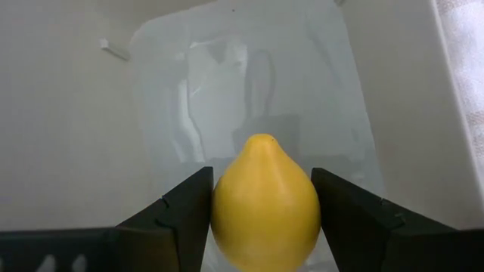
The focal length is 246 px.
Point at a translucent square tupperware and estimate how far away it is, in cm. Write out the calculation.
Location: (249, 90)
Opposite edges: (134, 99), (363, 96)
Size in the image = √((363 − 134)² + (99 − 96)²) = 229 px
Actual size ≈ 11.2 cm
Distance = focal length × actual size / size in the image = 246 × 11.2 / 229 = 12.0 cm
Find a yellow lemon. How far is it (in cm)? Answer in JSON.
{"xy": [264, 219], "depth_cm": 7.9}
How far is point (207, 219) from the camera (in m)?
0.091
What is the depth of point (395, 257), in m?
0.058
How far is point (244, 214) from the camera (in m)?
0.080
